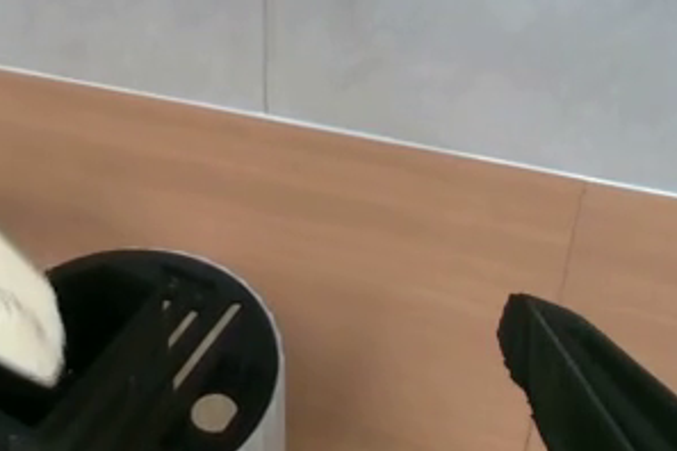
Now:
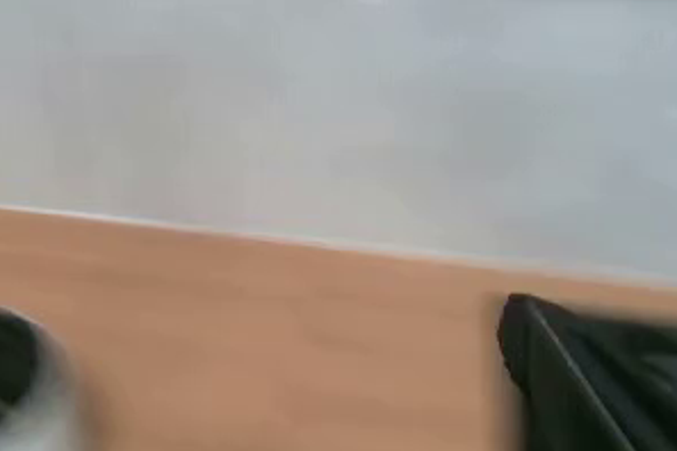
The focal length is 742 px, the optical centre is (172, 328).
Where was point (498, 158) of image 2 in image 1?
out of view
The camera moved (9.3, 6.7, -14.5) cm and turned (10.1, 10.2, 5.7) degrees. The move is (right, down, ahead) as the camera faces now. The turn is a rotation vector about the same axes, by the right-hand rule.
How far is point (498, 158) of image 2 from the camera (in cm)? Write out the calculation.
Match in image 1: out of view, so can't triangulate
Depth by eye ≈ 78.0 cm
